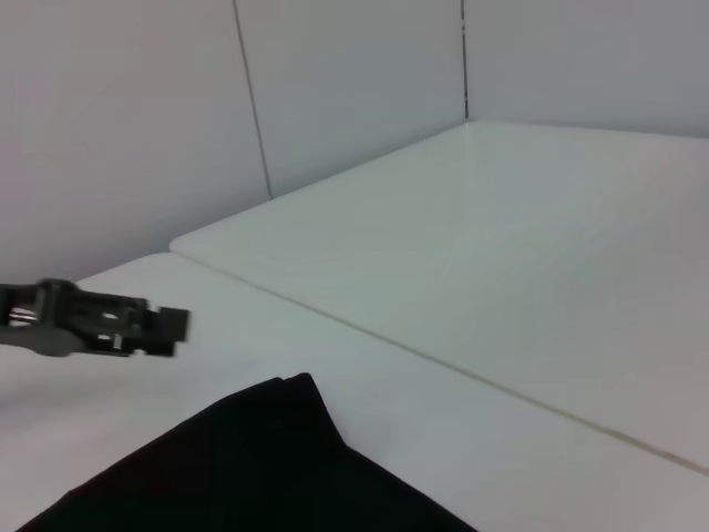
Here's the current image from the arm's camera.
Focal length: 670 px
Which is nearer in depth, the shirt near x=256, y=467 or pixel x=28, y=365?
the shirt near x=256, y=467
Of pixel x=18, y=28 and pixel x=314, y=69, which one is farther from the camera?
pixel x=314, y=69
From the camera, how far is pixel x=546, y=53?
96.3 cm
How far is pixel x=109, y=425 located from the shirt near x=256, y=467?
14.2 cm
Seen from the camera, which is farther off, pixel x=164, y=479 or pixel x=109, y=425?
pixel x=109, y=425
